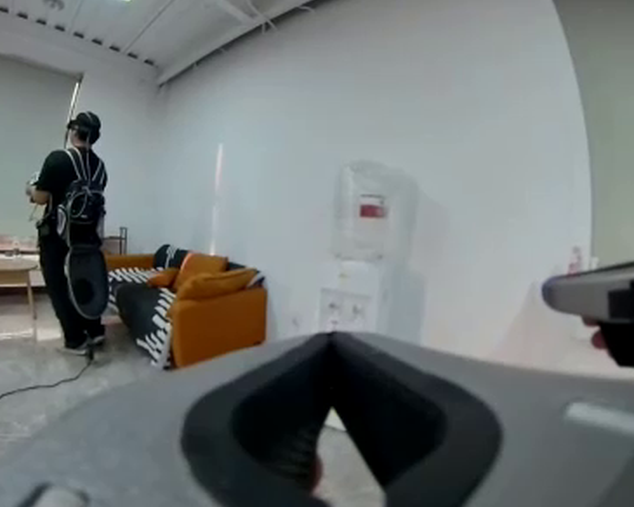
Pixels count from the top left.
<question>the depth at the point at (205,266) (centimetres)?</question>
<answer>approximately 225.6 centimetres</answer>
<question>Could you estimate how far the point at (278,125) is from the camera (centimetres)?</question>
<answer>approximately 203.8 centimetres</answer>
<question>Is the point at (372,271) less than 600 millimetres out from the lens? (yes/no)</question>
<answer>no</answer>
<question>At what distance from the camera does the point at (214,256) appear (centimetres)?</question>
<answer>approximately 230.6 centimetres</answer>
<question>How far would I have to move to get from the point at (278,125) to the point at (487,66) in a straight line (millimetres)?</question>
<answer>approximately 1627 millimetres</answer>
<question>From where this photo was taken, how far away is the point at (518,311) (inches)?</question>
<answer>approximately 46.6 inches</answer>
